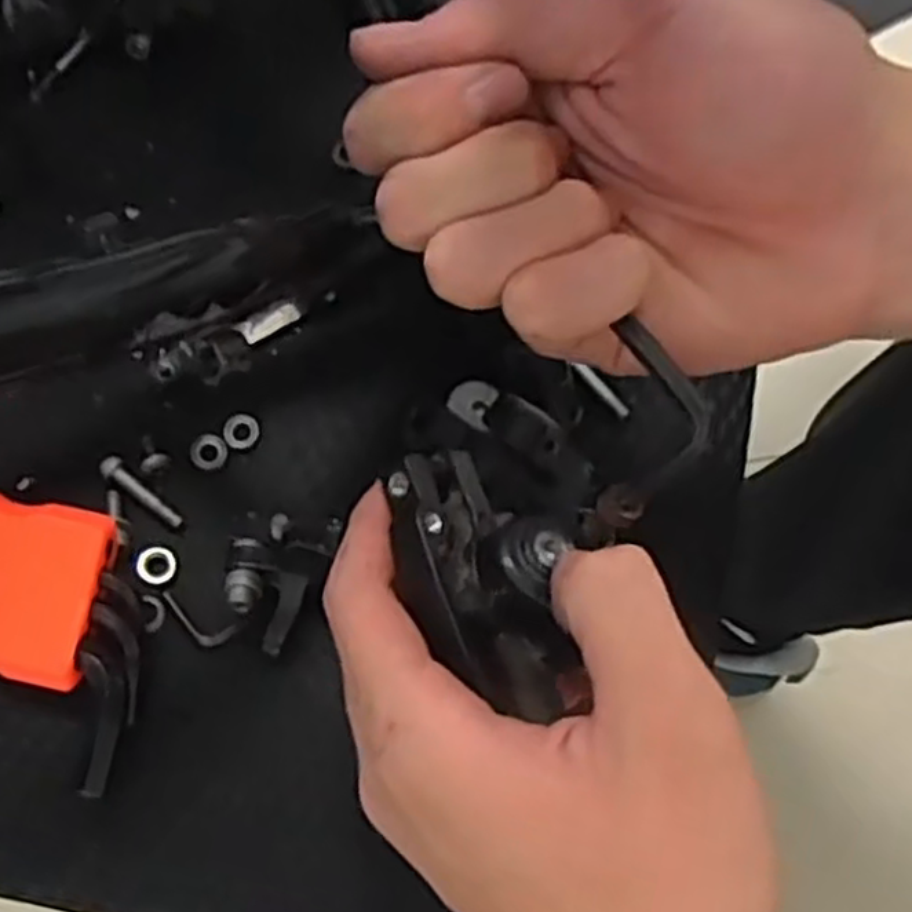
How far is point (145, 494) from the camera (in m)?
0.32
